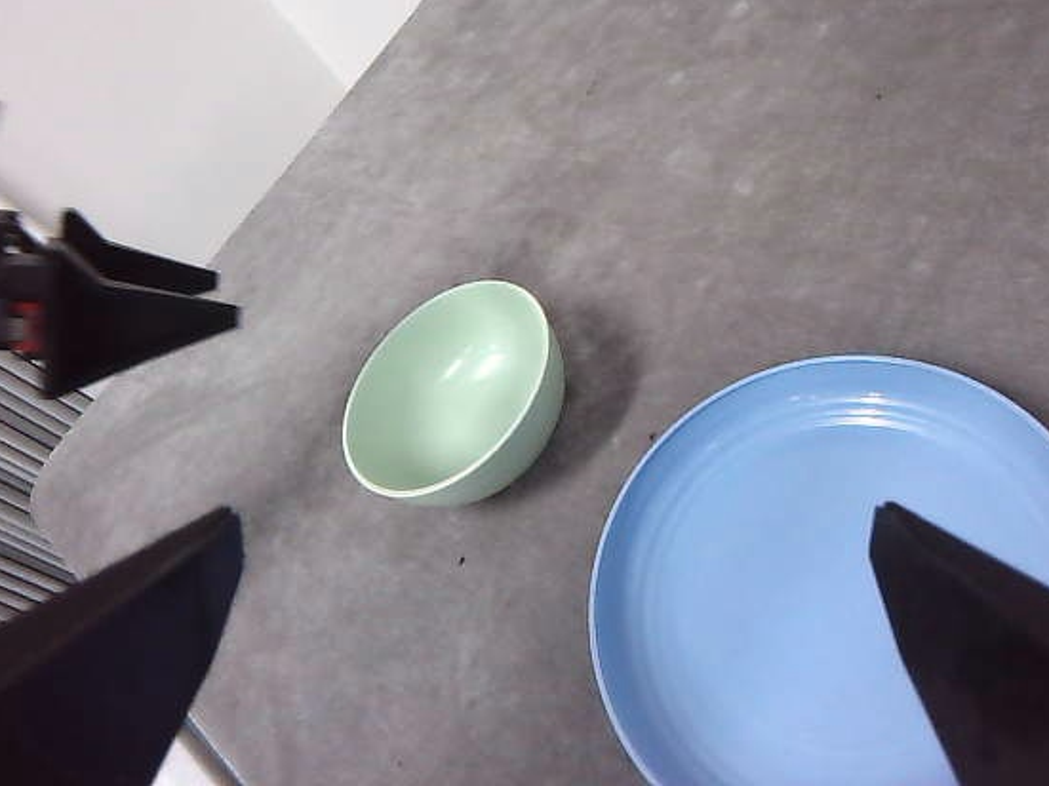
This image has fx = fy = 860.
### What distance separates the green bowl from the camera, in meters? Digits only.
0.530

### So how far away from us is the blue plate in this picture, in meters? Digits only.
0.345

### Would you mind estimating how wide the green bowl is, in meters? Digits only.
0.131

